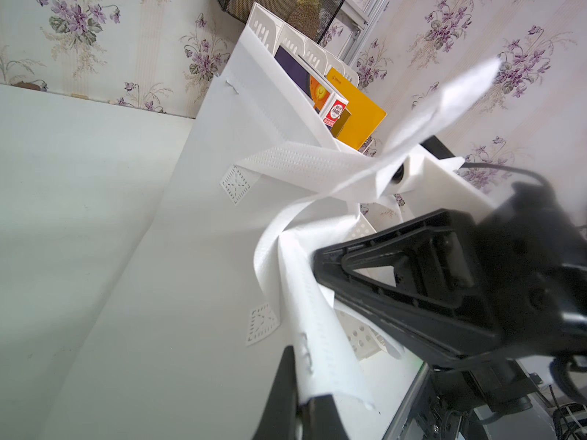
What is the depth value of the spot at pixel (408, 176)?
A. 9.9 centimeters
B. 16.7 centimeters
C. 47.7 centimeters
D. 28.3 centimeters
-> B
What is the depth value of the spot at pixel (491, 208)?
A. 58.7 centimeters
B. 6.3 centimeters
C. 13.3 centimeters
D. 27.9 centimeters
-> C
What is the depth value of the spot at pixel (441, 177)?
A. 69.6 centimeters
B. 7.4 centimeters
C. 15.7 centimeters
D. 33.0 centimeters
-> C
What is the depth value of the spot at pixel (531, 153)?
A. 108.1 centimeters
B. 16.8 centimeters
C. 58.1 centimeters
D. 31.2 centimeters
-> C
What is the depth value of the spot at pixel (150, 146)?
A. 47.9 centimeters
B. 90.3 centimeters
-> A
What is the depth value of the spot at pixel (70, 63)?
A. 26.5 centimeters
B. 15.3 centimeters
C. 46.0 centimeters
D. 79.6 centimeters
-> C
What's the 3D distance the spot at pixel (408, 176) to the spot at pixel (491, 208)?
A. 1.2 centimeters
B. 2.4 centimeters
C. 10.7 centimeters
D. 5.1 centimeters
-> D
